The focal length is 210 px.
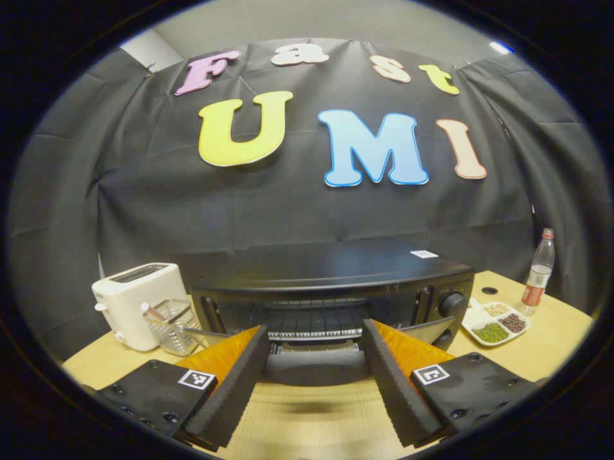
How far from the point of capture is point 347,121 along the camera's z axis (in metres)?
0.609

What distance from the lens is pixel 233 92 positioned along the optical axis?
23.70 inches

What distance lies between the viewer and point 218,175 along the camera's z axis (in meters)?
0.592

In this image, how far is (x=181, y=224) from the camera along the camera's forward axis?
23.46 inches

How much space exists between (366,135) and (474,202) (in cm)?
50.3

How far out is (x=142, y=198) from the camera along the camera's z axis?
1.874 feet

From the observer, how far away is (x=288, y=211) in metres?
0.618

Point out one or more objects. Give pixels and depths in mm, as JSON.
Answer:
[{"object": "electric oven", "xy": [334, 281], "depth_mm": 216}]

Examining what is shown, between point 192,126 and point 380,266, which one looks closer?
point 380,266

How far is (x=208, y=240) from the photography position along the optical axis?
0.610 metres

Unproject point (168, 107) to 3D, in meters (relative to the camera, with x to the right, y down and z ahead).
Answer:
(-0.615, -0.623, 0.588)

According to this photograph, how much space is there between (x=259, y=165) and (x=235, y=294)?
0.507m

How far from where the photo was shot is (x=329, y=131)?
0.607 meters

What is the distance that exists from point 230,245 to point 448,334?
618 mm

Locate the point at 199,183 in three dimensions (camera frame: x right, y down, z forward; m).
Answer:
(-0.350, -0.174, 0.590)

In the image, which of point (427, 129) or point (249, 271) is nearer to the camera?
point (249, 271)

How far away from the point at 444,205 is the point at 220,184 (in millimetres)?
757

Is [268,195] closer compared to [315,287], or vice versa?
[315,287]
